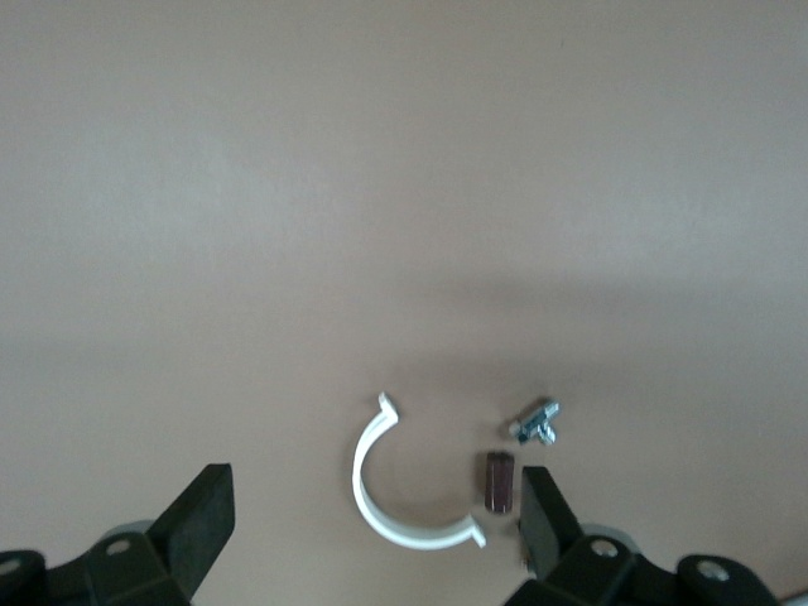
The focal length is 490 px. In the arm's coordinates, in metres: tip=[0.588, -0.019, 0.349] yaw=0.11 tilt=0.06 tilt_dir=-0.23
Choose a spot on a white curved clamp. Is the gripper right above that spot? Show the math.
White curved clamp: at (413, 537)
Where the gripper would land: (379, 331)
Error right in the picture ≈ 0.031 m
Error up in the picture ≈ -0.229 m
Picture right, in the arm's axes = (cos(yaw), sin(yaw)) = (cos(0.11), sin(0.11)) = (0.994, 0.110)
Picture up, in the arm's axes = (-sin(yaw), cos(yaw)) = (-0.110, 0.994)
Move = error right · picture right + error up · picture up = 0.031 · (0.994, 0.110) + (-0.229) · (-0.110, 0.994) = (0.056, -0.224) m
Goal = tip + move = (0.588, -0.019) + (0.056, -0.224) = (0.644, -0.243) m
Distance to move = √(0.056² + (-0.224)²) = 0.231 m
Lined up (within 0.02 m)? 0.231 ≥ 0.02, so no
